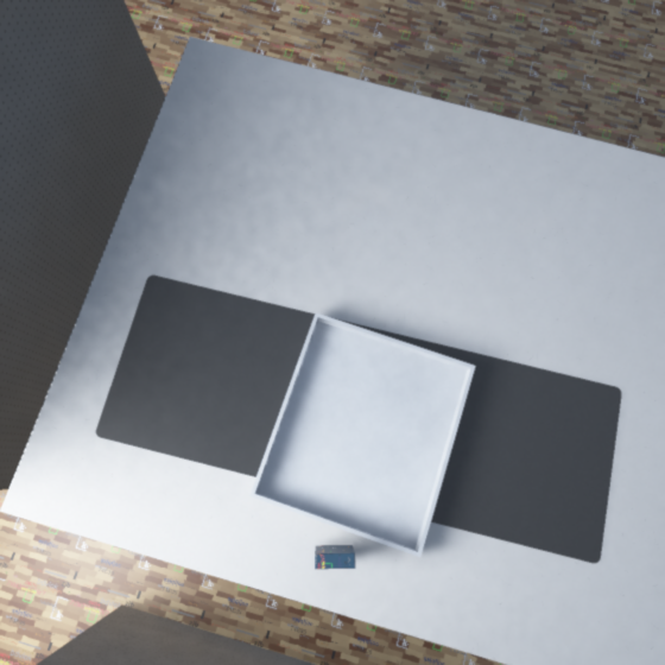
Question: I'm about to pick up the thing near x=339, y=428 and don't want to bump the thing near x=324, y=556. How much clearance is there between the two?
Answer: 1.5 centimeters

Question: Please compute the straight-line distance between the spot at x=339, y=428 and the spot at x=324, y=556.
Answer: 15.9 centimeters

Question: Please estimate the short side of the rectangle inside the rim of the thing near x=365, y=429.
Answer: 20.8 centimeters

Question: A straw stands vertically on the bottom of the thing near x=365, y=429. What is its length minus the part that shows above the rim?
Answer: 2.1 centimeters

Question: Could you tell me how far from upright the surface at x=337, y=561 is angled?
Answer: 90 degrees

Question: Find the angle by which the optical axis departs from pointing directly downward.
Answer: 13 degrees

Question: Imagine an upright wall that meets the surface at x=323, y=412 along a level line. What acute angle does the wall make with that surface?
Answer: 90 degrees

